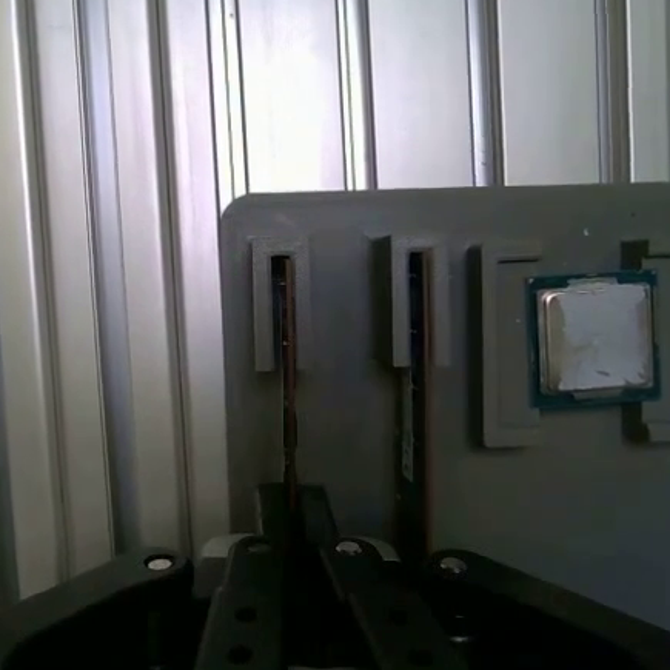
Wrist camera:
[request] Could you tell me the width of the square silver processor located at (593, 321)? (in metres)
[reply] 0.032 metres
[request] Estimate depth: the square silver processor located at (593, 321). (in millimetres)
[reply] 167 millimetres
